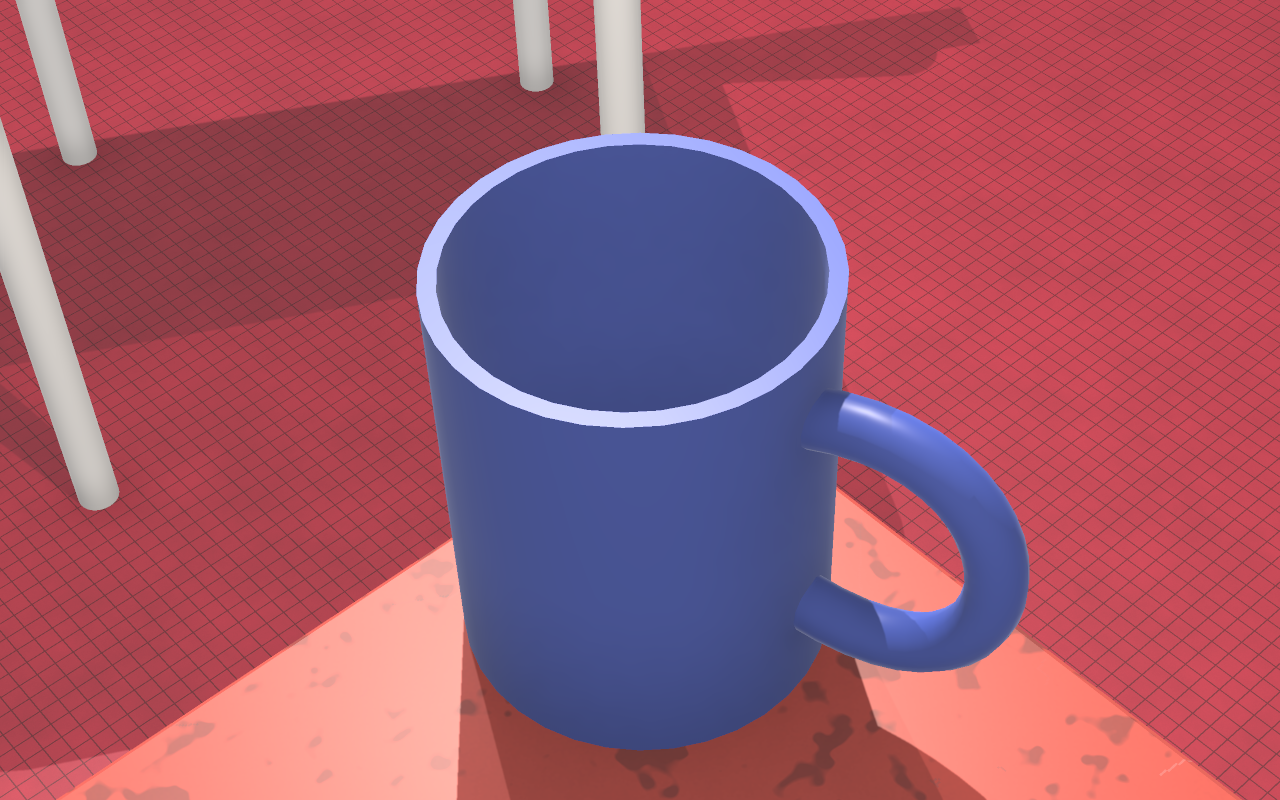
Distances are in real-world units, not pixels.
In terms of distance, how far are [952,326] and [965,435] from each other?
109 millimetres

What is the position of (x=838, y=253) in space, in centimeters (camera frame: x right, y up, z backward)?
(3.1, 2.3, -31.9)

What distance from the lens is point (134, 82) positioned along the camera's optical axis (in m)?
1.757

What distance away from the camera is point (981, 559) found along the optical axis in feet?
1.012

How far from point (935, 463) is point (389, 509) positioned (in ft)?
3.725

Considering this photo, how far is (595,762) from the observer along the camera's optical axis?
13.84 inches

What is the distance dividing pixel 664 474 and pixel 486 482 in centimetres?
3.1

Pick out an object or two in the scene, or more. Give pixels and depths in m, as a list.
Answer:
- mug [683, 508]: 0.309 m

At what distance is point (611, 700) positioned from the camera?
0.343 metres

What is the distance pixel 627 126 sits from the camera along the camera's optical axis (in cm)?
128.8

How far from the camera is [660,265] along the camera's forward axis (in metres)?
0.357

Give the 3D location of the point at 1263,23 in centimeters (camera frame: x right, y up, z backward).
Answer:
(53.2, 32.1, -176.7)

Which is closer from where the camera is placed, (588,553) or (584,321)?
(588,553)

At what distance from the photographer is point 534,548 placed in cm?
32.1

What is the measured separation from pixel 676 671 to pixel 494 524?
40 mm

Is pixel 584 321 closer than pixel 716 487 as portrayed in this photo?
No

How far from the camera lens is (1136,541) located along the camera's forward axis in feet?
4.521

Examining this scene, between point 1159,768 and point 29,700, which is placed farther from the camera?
point 29,700
